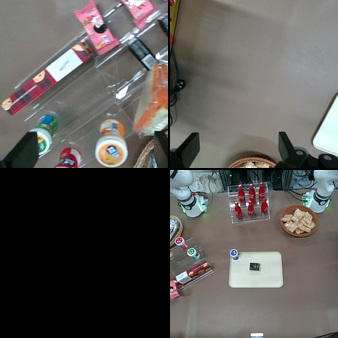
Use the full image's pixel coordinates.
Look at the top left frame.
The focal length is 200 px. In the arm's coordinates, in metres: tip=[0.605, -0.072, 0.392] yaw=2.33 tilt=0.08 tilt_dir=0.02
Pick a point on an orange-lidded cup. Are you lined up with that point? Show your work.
Orange-lidded cup: pixel (111, 148)
Where the gripper would land: (115, 55)
Error right in the picture: about -0.002 m
Error up in the picture: about -0.127 m
Picture right, in the arm's axes = (cos(yaw), sin(yaw)) = (cos(2.33), sin(2.33)) = (-0.688, 0.725)
Picture up, in the arm's axes = (-sin(yaw), cos(yaw)) = (-0.725, -0.688)
Move = error right * picture right + error up * picture up = -0.002 * (-0.688, 0.725) + (-0.127) * (-0.725, -0.688) = (0.093, 0.086) m
Target = tip + move = (0.605, -0.072) + (0.093, 0.086) = (0.698, 0.014) m
Length of the move = sqrt(0.093^2 + 0.086^2) = 0.127 m
Lined up (within 0.02 m)? 0.127 >= 0.02, so no
